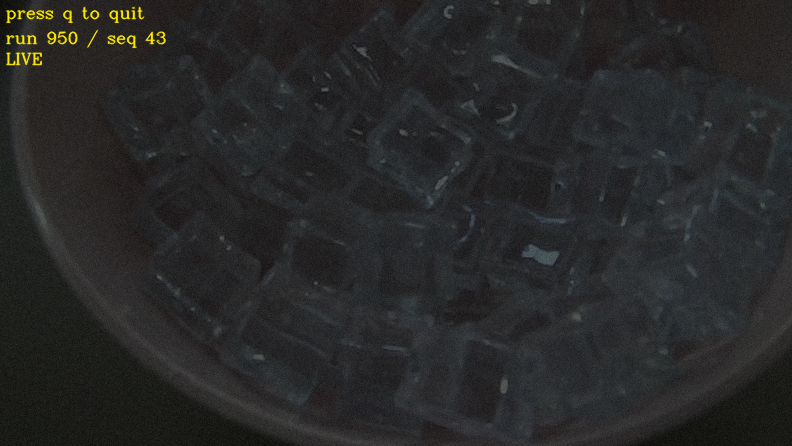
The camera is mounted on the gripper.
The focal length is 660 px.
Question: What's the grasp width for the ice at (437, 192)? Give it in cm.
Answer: It's about 2.7cm across.

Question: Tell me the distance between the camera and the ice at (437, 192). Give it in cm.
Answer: Approximately 19.2cm.

